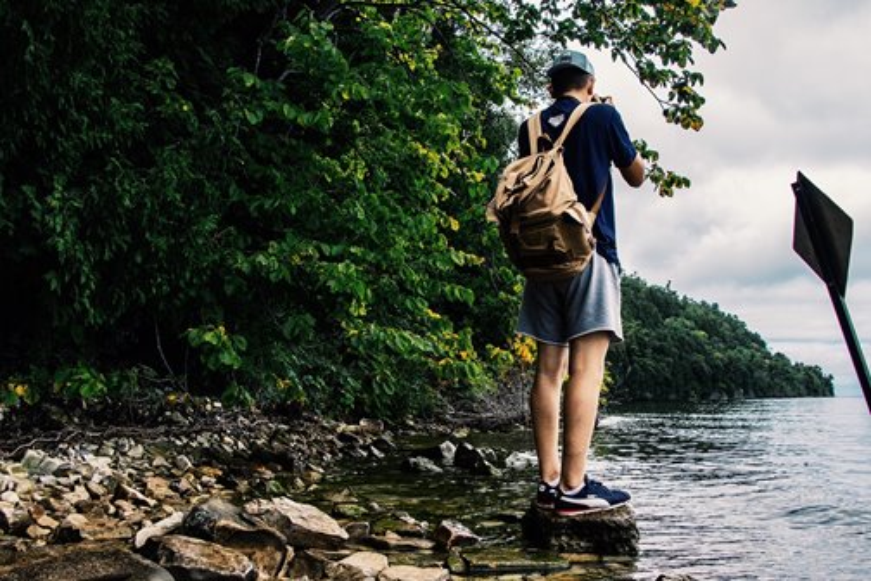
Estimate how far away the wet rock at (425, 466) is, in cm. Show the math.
Opposite edges: (405, 461), (443, 470)
Actual span ≈ 37.7 cm
Apparent span = sqrt((443 - 405)^2 + (470 - 461)^2) = 39 px
Focal length ≈ 830 px
Depth = focal length * actual span / apparent span = 830 * 37.7 / 39 = 802.3 cm
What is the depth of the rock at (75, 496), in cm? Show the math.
Opposite edges: (65, 500), (84, 486)
Actual span ≈ 14.9 cm
Apparent span = sqrt((84 - 65)^2 + (500 - 486)^2) = 24 px
Depth = focal length * actual span / apparent span = 830 * 14.9 / 24 = 515.3 cm
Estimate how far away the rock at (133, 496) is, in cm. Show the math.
Opposite edges: (116, 487), (155, 505)
Actual span ≈ 27.4 cm
Apparent span = sqrt((155 - 116)^2 + (505 - 487)^2) = 43 px
Depth = focal length * actual span / apparent span = 830 * 27.4 / 43 = 528.9 cm
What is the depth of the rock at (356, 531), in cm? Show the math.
Opposite edges: (344, 527), (371, 527)
Actual span ≈ 14.3 cm
Apparent span = 371 - 344 = 27 px
Depth = focal length * actual span / apparent span = 830 * 14.3 / 27 = 439.6 cm
